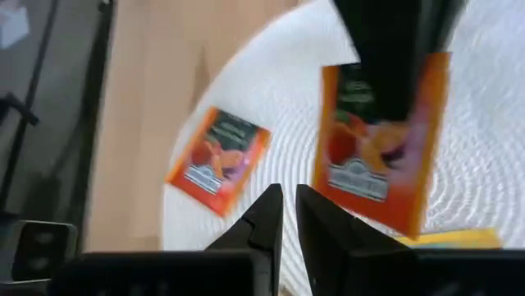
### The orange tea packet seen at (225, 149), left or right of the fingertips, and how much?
45 mm left

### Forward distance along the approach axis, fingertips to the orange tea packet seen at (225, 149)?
108 mm

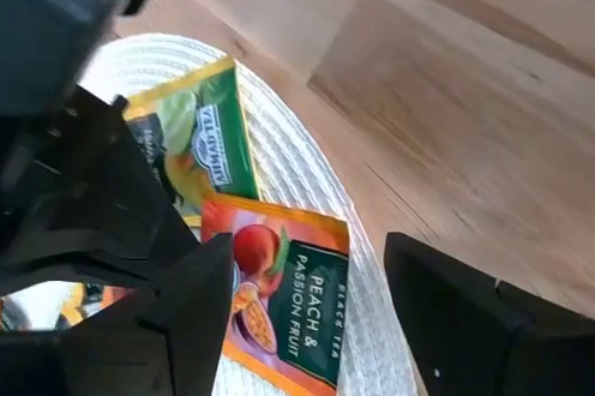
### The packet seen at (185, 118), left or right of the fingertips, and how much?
55 mm left

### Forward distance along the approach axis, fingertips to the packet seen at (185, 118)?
85 mm

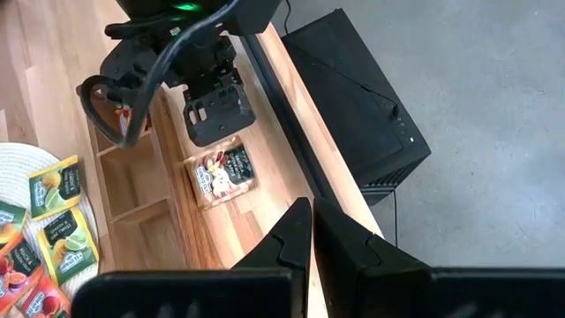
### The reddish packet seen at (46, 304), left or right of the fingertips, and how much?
293 mm left

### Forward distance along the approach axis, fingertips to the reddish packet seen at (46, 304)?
154 mm

